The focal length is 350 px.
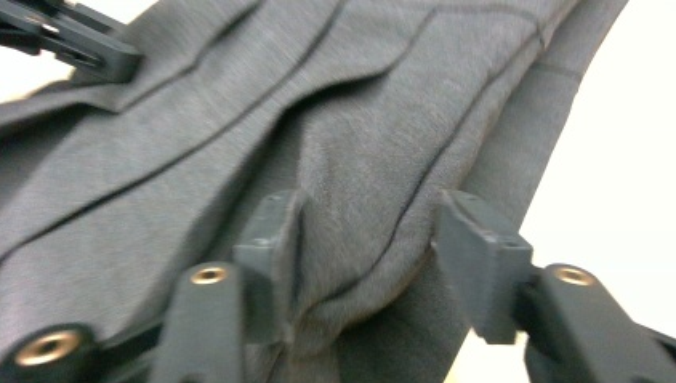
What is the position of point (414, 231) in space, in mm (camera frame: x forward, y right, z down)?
(114, 25, 13)

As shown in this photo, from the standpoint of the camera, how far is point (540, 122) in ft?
0.51

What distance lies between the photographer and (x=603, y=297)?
0.202 ft

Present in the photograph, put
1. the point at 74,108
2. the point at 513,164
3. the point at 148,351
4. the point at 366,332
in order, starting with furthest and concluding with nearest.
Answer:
the point at 74,108
the point at 513,164
the point at 366,332
the point at 148,351

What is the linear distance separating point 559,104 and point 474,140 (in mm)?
56

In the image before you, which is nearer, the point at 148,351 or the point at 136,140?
the point at 148,351

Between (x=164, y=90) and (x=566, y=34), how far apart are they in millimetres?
217

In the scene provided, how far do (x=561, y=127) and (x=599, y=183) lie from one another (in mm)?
28

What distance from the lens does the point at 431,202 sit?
118 mm

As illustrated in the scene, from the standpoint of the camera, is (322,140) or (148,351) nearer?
(148,351)

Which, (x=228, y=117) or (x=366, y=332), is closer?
(x=366, y=332)

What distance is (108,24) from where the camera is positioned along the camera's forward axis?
0.20m

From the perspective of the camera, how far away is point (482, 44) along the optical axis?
0.511ft

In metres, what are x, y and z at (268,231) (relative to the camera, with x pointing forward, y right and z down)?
(0.080, -0.016, 0.009)

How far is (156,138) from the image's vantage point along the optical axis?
0.18 meters

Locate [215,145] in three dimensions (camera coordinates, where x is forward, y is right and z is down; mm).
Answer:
(169, -59, -23)

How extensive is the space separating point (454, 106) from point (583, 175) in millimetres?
60

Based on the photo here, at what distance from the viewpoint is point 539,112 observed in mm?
160

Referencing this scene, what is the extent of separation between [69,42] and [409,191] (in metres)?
0.20

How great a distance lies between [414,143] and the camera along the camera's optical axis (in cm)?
13.1

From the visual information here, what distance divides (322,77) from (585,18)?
13.3 cm

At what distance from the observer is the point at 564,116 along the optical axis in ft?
0.50

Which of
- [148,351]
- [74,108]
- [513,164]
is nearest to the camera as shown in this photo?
[148,351]
